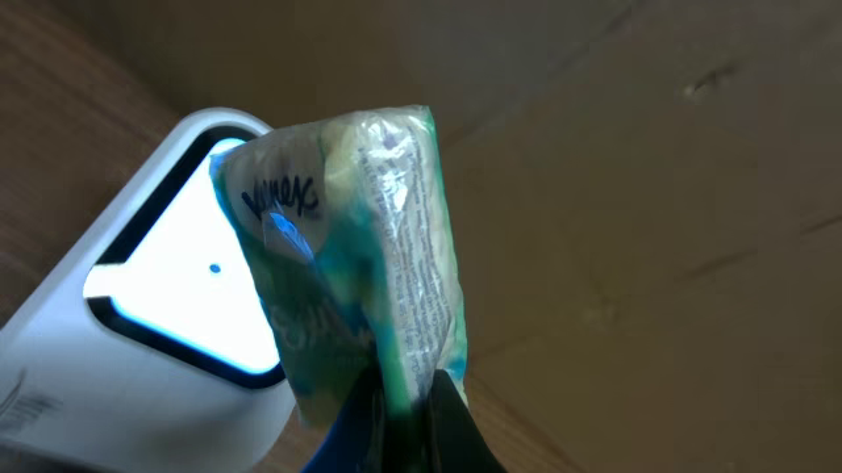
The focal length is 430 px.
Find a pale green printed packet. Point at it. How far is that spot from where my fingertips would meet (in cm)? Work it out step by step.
Where the fingertips would meet: pixel (416, 390), depth ≈ 9.5 cm
Pale green printed packet: pixel (329, 185), depth ≈ 7.2 cm
Forward = object depth − fingertip depth = 7.2 − 9.5 = -2.3 cm
Right of the fingertips ≈ -1.5 cm
Down from the fingertips ≈ -4.3 cm
Total distance = √(forward² + right² + down²) = √((-2.3)² + (-1.5)² + (-4.3)²) = 5.1 cm
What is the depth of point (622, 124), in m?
0.203
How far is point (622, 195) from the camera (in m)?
0.224
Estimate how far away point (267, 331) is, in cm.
15.2
